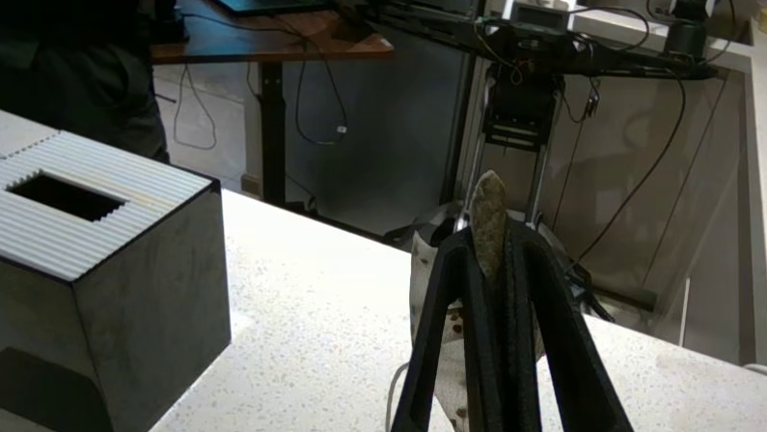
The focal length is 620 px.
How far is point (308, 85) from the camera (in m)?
1.710
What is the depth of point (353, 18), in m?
1.382
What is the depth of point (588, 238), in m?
1.704
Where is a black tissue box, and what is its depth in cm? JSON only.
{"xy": [64, 294], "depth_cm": 33.8}
